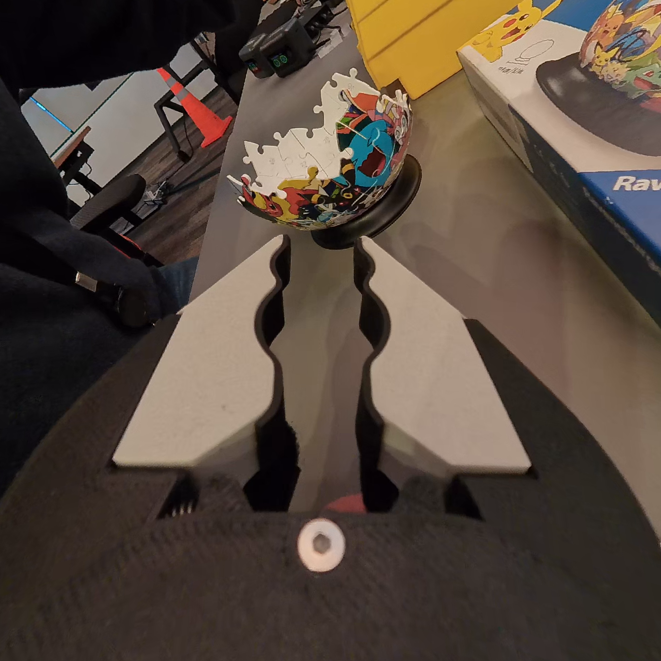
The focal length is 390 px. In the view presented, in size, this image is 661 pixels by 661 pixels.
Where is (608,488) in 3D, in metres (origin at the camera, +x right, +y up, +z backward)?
(0.043, -0.024, -0.065)

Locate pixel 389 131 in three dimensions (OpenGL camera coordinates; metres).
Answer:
(0.030, 0.102, -0.188)

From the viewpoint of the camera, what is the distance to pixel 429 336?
91 mm

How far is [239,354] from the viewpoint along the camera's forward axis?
0.277 feet

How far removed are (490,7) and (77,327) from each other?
36.9cm

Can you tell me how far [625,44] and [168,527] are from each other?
0.678ft

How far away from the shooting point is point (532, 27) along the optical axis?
0.176 m

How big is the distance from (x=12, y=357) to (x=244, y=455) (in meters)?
0.230

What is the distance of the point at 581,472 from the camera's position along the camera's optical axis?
67mm

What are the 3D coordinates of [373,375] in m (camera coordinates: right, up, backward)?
(0.009, -0.009, -0.081)

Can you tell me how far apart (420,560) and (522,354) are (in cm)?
12.4

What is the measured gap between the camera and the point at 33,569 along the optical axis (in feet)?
0.177

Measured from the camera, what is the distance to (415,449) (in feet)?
0.229

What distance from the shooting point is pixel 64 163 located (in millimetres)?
2451

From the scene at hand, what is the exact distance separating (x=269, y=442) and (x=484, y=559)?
0.129 feet

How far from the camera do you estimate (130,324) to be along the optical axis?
31.4cm

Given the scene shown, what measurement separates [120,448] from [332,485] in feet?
0.415

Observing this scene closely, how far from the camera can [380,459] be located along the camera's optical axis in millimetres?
78
